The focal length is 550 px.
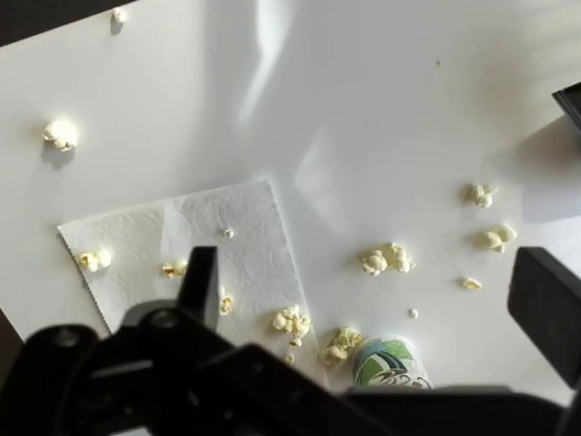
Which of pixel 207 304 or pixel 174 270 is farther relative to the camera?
pixel 174 270

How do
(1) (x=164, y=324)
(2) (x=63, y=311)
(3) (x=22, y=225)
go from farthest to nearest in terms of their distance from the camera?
(2) (x=63, y=311) > (3) (x=22, y=225) > (1) (x=164, y=324)

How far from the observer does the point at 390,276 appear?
1.580ft

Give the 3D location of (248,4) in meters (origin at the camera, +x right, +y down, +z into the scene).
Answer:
(-0.028, -0.144, 0.364)

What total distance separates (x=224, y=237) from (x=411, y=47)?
0.677 feet

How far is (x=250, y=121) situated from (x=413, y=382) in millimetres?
248

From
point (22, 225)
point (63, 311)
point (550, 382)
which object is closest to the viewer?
point (22, 225)

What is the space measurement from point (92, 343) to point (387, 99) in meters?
0.335

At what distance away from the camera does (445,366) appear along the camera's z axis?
0.538m

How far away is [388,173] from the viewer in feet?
1.416

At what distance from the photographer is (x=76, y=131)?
1.317 feet

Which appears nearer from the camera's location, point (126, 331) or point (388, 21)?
point (126, 331)

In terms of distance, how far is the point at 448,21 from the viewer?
1.238 ft

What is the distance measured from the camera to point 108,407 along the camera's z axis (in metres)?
0.111

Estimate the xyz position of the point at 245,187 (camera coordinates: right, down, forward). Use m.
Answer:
(-0.036, -0.025, 0.431)

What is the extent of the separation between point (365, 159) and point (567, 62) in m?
0.155

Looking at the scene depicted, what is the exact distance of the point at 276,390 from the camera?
8.8 cm

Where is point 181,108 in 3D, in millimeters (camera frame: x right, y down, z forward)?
(-80, -81, 397)

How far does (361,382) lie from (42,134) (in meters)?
0.330

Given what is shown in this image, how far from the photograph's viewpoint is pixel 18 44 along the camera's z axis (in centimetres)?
36.7

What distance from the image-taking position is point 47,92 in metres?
0.386

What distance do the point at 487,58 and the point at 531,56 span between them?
0.100 ft

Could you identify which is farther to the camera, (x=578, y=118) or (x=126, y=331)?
(x=578, y=118)
